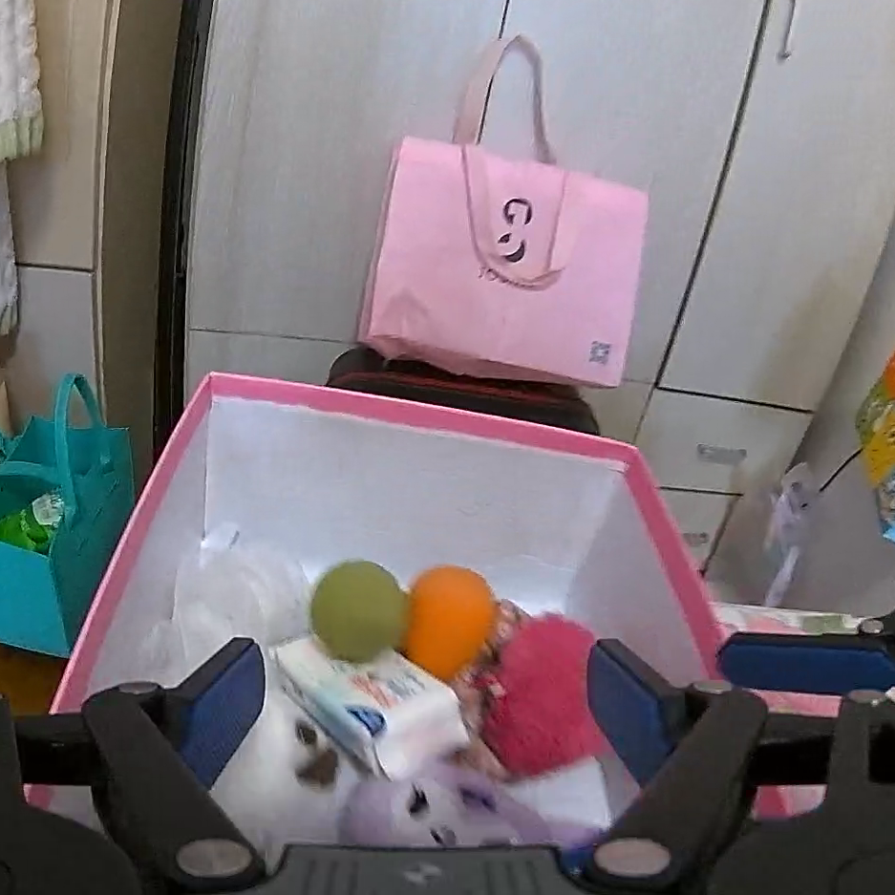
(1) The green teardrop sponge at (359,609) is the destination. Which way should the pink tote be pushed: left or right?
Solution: Left
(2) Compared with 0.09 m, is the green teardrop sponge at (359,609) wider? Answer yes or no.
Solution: No
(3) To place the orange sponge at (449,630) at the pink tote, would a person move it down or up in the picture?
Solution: Up
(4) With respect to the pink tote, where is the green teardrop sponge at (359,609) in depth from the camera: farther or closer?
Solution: Closer
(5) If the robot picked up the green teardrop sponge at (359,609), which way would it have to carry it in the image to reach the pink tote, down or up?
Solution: Up
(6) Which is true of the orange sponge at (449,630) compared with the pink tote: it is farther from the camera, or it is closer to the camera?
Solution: Closer
